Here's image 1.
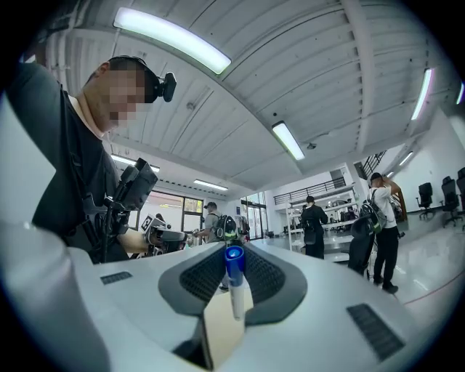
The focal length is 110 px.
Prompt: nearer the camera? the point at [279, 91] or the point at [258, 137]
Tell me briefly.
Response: It looks like the point at [279, 91] is nearer.

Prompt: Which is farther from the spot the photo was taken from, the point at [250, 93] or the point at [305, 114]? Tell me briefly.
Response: Looks like the point at [305, 114].

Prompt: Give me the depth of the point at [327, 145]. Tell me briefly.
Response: The point at [327, 145] sits about 2.1 metres away.

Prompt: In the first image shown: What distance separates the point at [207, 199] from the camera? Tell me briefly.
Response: I'd estimate 4.9 metres.

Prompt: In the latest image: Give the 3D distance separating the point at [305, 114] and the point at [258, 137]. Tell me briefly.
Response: approx 0.9 metres

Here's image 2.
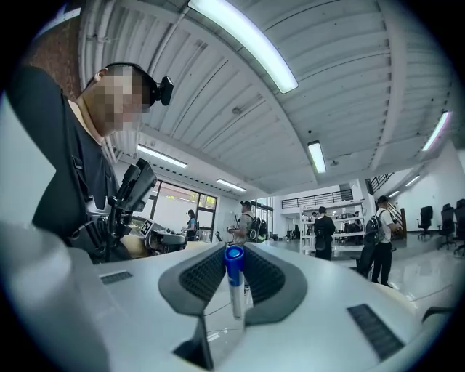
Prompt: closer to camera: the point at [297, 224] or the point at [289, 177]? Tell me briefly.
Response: I'd say the point at [289, 177].

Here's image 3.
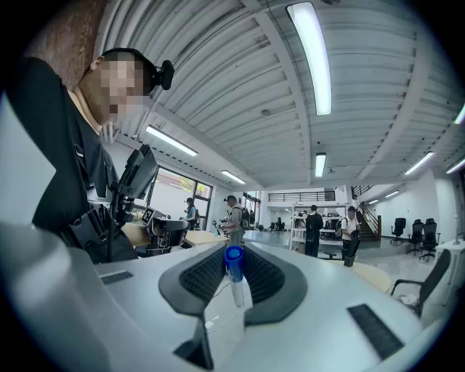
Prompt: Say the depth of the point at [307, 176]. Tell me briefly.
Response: It's 3.1 metres away.

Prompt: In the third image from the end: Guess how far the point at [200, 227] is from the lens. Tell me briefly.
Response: 4.6 metres, roughly.

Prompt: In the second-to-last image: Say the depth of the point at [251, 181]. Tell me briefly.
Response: It's about 3.7 metres away.

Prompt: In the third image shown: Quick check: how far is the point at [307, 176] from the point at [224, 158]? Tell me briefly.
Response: Just about 2.6 metres.

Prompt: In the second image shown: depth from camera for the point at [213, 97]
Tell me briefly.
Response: The camera is 1.3 metres from the point at [213, 97].

